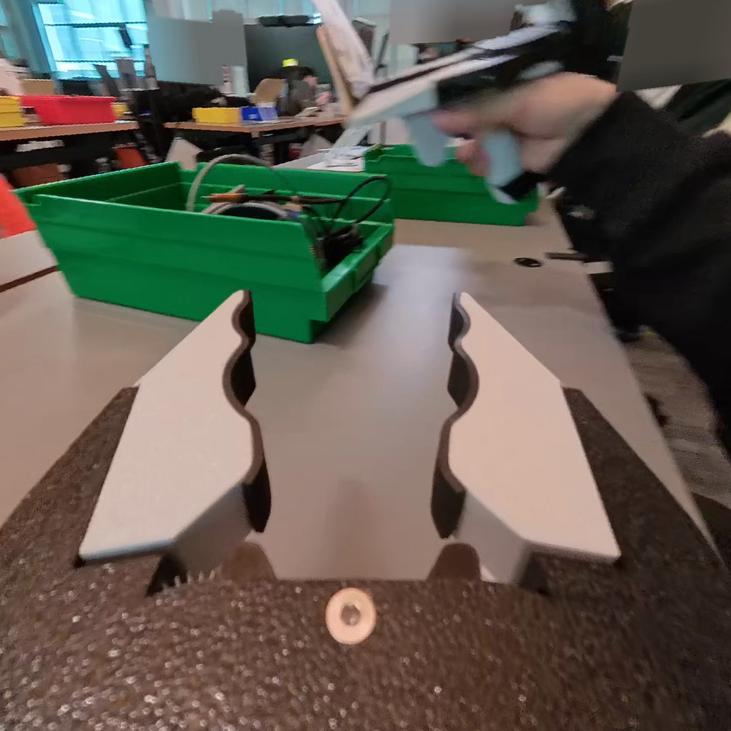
farther from viewpoint point 37,683 vs point 202,495: Point 202,495
farther from viewpoint point 575,143 vs point 421,575: Point 575,143
farther from viewpoint point 671,356 vs point 189,527: Point 671,356
distance from point 202,495 to point 671,356: 210.3 centimeters
point 194,263 depth value: 31.6 centimeters
point 37,683 ↔ point 421,575 distance: 15.7 centimeters
straight-line distance point 189,527 to point 575,143: 34.4 centimeters
